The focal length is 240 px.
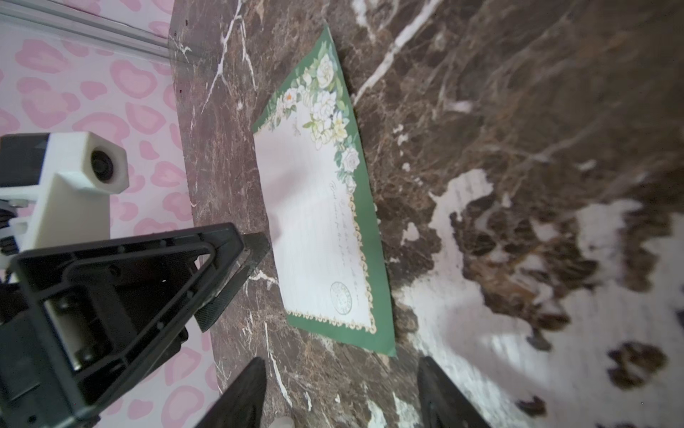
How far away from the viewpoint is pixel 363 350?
0.144 metres

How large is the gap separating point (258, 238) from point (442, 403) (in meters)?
0.154

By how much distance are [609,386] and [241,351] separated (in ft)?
1.148

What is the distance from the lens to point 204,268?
0.113 meters

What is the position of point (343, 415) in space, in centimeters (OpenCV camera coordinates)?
(0.2, 12.9, 16.5)

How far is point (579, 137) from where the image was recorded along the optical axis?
6.8 centimetres

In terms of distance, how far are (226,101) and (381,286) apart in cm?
25.4

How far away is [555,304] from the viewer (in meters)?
0.076

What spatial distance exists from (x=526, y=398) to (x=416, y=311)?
4.5 centimetres

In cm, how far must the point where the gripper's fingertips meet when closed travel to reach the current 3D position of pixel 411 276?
4.6

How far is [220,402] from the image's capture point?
0.071m

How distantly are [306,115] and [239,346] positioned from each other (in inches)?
11.83

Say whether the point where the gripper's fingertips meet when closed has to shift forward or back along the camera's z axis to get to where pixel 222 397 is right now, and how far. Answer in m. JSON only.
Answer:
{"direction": "back", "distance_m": 0.022}

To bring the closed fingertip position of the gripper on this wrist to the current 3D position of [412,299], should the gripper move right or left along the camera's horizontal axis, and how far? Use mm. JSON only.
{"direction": "right", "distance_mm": 36}

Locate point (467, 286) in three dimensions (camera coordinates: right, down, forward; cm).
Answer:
(5.1, 2.7, 9.5)

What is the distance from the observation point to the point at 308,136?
0.161 m

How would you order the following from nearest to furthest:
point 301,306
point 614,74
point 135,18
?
point 614,74, point 301,306, point 135,18

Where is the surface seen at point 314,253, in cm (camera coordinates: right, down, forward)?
(-1.8, 2.6, 16.9)

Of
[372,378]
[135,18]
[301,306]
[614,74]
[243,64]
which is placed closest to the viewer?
[614,74]

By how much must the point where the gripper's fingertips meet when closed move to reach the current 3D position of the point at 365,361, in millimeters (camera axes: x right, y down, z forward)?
(16, 32, 49)

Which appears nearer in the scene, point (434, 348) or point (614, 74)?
point (614, 74)

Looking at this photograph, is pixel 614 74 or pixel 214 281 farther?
pixel 214 281

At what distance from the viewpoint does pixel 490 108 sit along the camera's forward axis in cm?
8.4

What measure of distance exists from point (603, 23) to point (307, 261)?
0.167 meters

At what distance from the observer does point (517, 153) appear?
0.079 m

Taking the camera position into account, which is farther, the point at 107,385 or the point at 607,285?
the point at 107,385

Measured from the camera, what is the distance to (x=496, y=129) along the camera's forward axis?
83 millimetres
